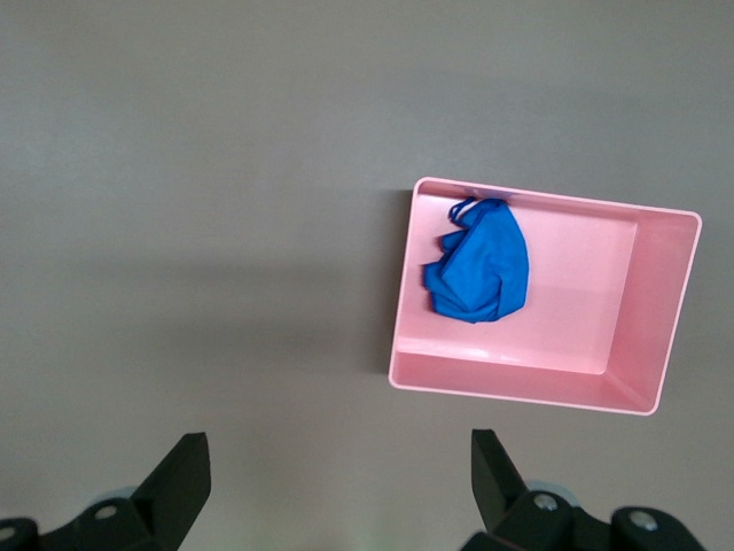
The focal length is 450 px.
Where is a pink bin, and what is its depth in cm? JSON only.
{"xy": [587, 344], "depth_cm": 61.3}
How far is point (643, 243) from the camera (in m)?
0.573
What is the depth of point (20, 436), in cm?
63.5
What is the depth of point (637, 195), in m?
0.582
